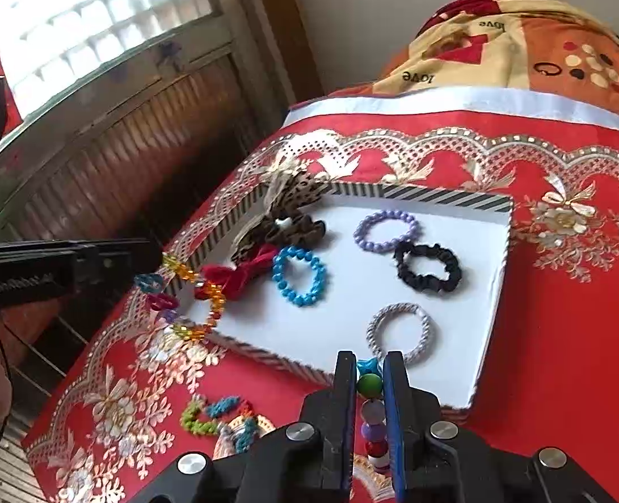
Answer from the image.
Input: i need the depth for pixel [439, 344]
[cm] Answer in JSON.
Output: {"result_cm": 25.6}
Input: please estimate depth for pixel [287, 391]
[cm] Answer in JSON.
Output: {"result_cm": 27.5}
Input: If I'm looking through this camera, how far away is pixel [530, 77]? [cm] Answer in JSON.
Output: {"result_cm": 41.1}
